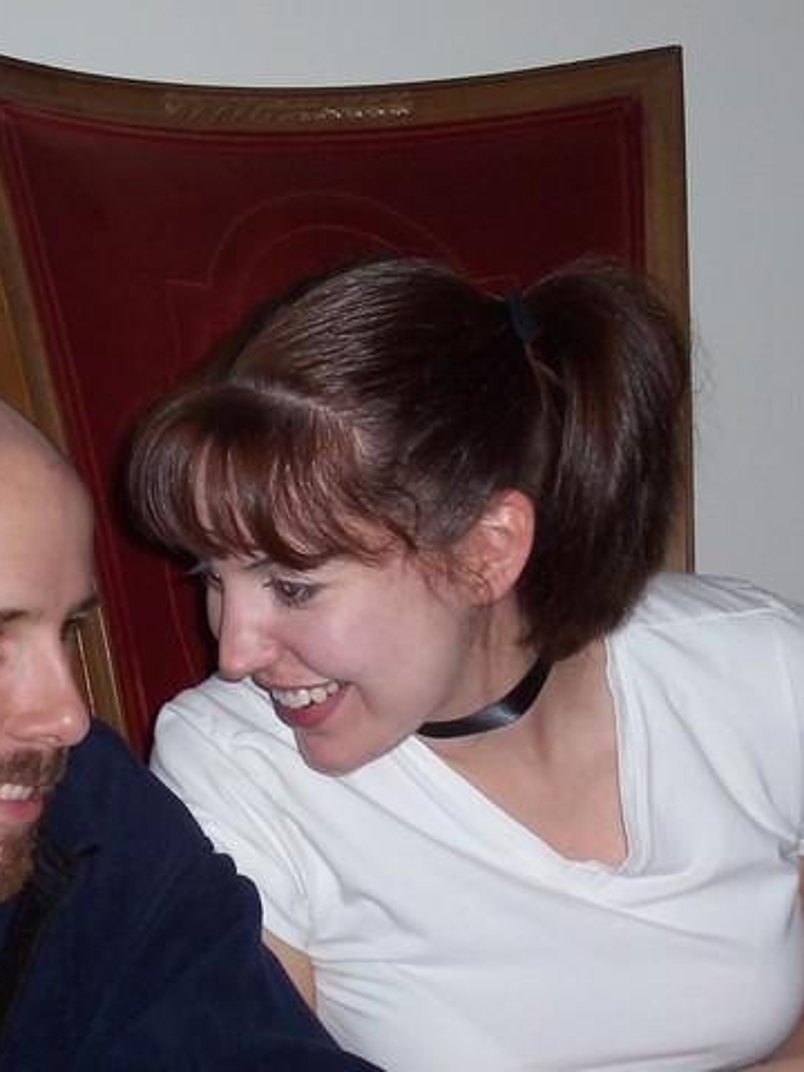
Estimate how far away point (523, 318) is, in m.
1.494
